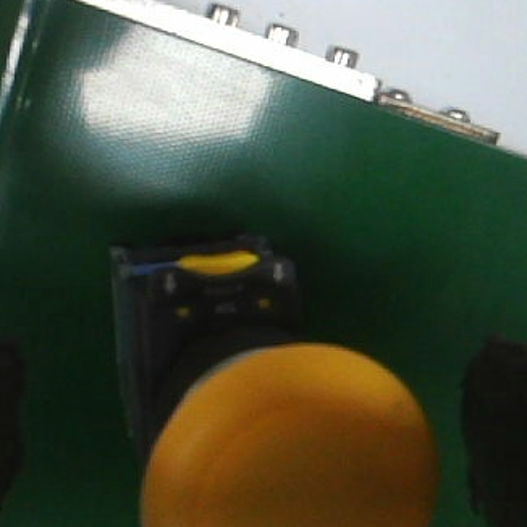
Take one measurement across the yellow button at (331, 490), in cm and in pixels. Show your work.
Real size ≈ 4.1 cm
Endpoints: (143, 490), (435, 490)
Size in the image = 435 - 143 = 292 px
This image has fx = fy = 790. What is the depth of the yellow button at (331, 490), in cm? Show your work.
Depth = focal length · real size / size in the image = 790 · 4.1 / 292 = 11.1 cm
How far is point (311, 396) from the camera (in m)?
0.109
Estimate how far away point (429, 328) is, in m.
0.185
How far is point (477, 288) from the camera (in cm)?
18.6
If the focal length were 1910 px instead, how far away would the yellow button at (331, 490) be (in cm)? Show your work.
Depth = focal length · real size / size in the image = 1910 · 4.1 / 292 = 26.8 cm
